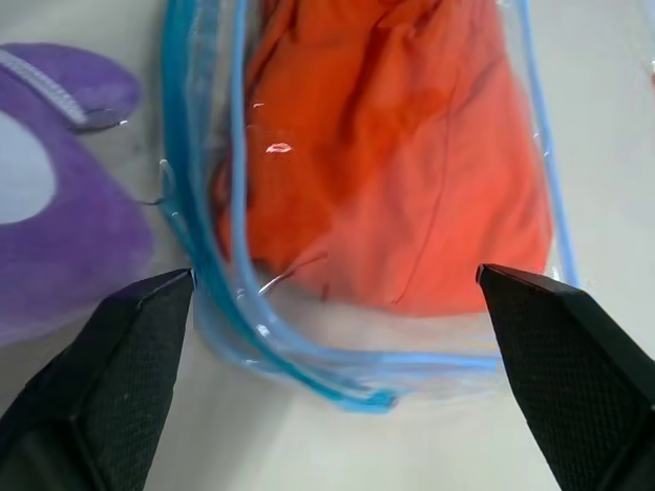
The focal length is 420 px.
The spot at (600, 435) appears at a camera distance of 63 mm.
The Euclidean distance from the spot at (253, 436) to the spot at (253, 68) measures 130 mm.
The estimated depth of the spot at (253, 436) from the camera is 140 mm.
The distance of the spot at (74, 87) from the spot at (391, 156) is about 107 mm.
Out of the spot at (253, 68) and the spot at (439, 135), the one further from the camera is the spot at (439, 135).
